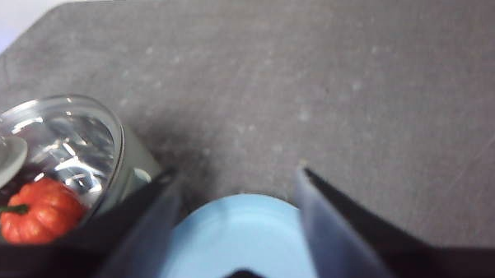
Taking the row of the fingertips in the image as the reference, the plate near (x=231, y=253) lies below it.
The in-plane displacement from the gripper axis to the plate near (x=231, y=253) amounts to 0.2 inches left and 9.0 inches down.
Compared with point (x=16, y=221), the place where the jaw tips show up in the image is higher.
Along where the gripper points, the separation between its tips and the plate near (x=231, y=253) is 8.1 inches.
